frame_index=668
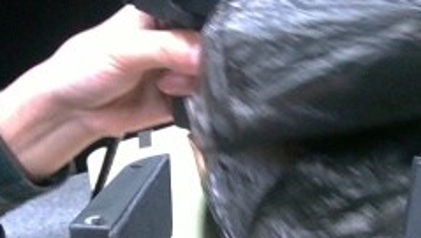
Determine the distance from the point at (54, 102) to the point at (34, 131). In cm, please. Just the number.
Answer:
2.8
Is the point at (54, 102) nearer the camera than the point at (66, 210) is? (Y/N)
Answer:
Y
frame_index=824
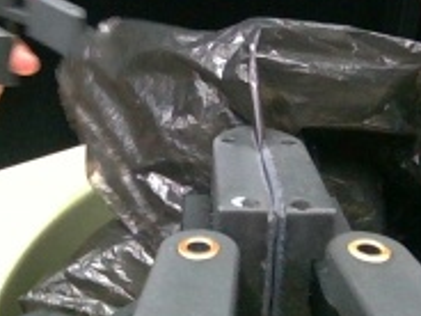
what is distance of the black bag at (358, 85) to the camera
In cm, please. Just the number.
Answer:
12.6
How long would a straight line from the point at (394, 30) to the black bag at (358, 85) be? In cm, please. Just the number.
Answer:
159.0
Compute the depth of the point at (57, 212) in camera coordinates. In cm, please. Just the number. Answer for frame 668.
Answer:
144.7
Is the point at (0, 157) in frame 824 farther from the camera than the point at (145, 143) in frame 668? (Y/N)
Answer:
Y
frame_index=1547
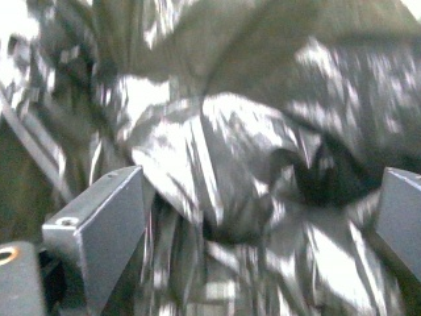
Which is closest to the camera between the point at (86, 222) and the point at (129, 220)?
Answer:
point at (86, 222)
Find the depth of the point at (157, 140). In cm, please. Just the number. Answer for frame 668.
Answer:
58.2
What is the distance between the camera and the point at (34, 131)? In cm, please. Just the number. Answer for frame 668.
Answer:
27.0
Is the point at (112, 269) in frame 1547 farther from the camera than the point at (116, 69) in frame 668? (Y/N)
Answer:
N
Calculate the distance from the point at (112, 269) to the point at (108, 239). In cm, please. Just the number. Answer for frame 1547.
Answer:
0.9
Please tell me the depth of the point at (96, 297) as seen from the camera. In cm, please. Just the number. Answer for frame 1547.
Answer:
7.0
